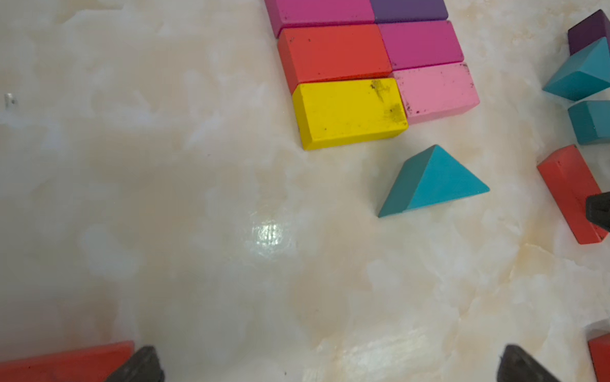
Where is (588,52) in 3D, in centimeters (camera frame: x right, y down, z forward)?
(21.6, -9.8, 24.2)

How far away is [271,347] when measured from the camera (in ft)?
0.527

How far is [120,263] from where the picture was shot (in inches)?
5.90

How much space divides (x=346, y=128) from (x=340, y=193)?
0.033 m

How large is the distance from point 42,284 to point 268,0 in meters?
0.159

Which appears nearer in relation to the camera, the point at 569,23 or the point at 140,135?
the point at 140,135

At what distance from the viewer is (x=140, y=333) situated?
14.7cm

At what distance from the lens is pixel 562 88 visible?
251 millimetres

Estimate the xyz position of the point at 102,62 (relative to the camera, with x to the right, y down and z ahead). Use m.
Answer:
(-0.091, -0.055, 0.163)

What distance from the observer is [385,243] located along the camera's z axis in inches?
7.40

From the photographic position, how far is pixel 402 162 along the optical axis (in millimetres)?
202

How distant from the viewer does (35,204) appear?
0.145 metres

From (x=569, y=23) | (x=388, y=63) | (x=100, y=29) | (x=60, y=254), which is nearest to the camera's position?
(x=60, y=254)

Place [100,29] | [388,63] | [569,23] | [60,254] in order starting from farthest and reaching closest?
[569,23] > [388,63] > [100,29] > [60,254]

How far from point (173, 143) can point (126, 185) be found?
0.084ft

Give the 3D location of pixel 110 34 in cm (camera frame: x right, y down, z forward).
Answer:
(-9.0, -6.9, 16.6)

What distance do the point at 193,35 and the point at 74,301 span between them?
0.403ft

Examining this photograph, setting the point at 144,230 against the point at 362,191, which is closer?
the point at 144,230

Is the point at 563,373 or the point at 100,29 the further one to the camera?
the point at 563,373

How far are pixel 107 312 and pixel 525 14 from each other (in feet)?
1.125

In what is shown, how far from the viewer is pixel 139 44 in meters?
0.169

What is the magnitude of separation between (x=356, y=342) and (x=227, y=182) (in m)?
0.096

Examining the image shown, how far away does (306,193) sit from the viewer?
0.590 feet
